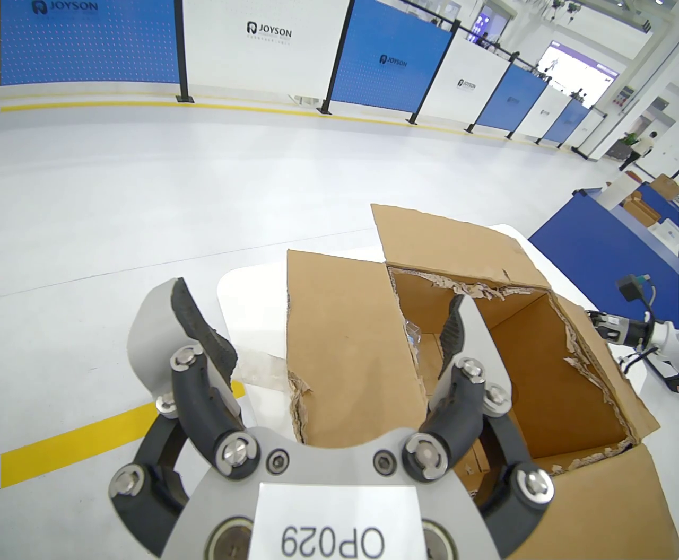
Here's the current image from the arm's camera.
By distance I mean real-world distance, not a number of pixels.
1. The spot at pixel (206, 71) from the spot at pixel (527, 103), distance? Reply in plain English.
Looks like 4.81 metres.
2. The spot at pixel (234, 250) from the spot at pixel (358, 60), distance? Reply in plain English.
Looks like 2.51 metres.
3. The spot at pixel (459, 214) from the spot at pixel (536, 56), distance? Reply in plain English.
Looks like 5.20 metres.
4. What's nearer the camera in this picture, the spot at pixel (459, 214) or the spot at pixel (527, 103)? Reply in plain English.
Looks like the spot at pixel (459, 214).
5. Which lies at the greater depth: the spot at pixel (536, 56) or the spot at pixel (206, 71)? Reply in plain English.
It would be the spot at pixel (536, 56).
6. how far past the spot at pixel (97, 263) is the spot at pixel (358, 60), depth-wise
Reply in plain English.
It's 1.40 metres deeper.
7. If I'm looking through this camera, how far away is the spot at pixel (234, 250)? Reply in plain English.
Somewhere near 1.29 metres.
